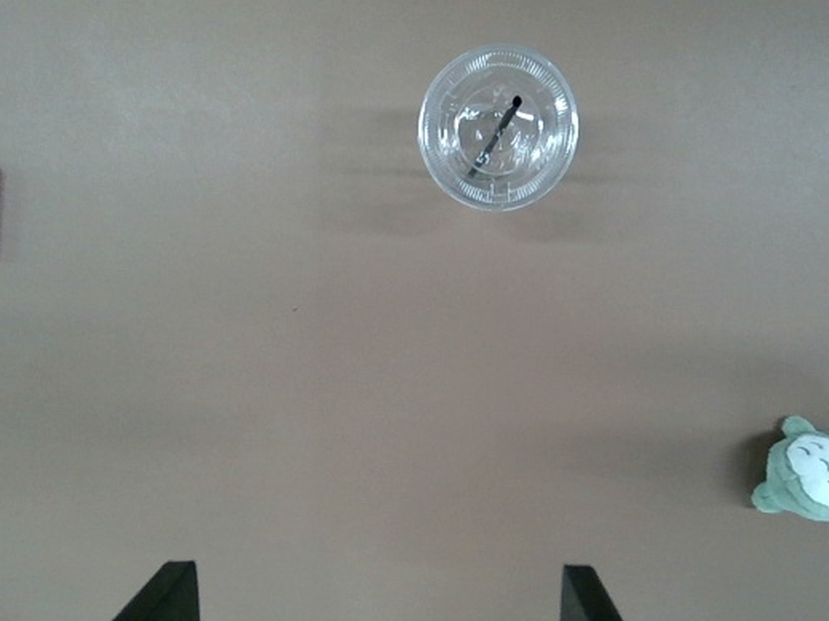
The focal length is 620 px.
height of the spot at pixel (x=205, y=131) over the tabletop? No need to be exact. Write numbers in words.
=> zero centimetres
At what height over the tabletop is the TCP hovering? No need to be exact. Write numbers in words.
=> forty-one centimetres
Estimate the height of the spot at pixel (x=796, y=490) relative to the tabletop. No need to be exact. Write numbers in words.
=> six centimetres
